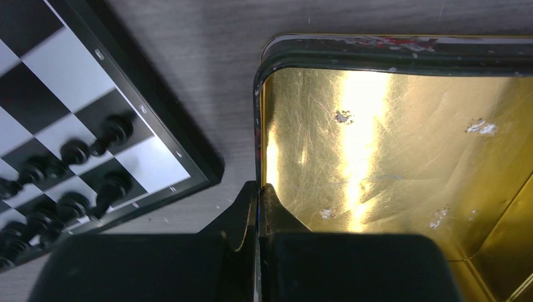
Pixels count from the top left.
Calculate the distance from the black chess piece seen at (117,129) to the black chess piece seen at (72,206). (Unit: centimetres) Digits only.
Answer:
7
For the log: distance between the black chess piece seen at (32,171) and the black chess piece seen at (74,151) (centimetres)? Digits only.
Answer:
3
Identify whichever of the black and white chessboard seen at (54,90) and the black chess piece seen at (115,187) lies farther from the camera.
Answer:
black chess piece
